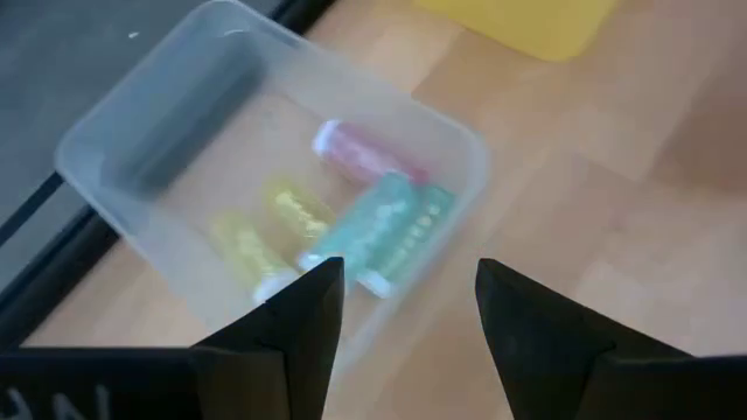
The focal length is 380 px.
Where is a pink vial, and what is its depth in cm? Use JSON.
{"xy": [346, 145], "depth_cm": 21.5}
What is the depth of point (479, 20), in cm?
24.6
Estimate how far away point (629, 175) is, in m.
0.206
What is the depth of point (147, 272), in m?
0.234
